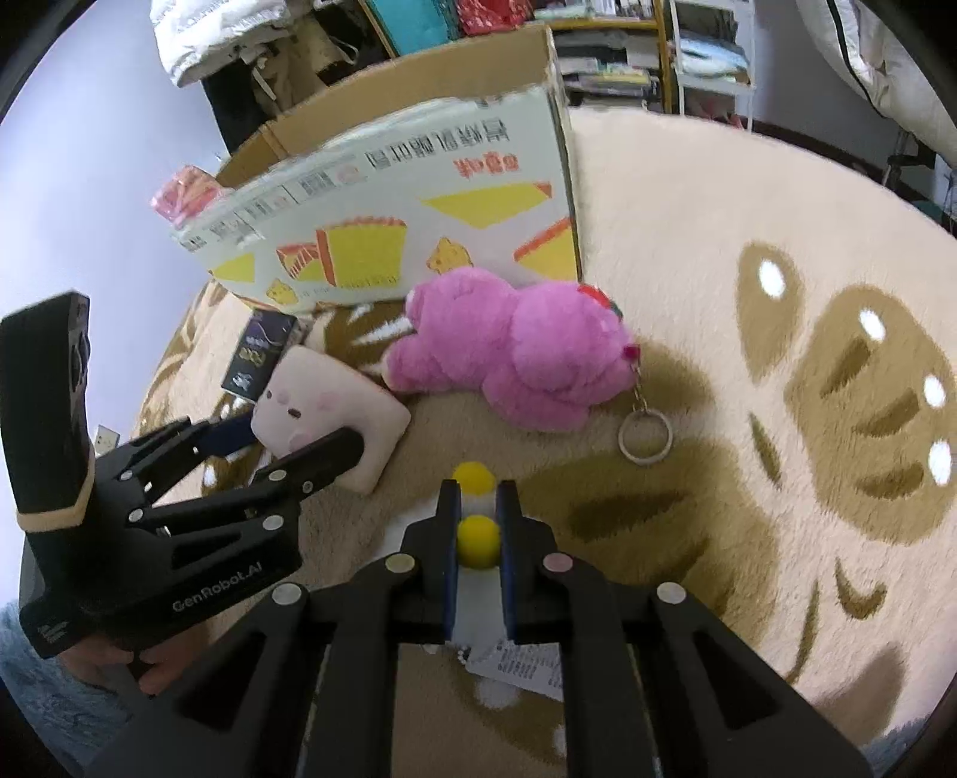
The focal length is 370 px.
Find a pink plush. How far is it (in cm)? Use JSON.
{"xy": [549, 349], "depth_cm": 13.6}
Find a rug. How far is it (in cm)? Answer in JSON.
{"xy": [785, 298], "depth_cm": 14.5}
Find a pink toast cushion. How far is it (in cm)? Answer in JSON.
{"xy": [314, 395], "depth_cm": 15.1}
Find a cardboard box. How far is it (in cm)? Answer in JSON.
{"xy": [430, 163], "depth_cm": 12.2}
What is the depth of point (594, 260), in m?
0.193
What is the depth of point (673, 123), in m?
0.235
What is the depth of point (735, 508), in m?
0.124
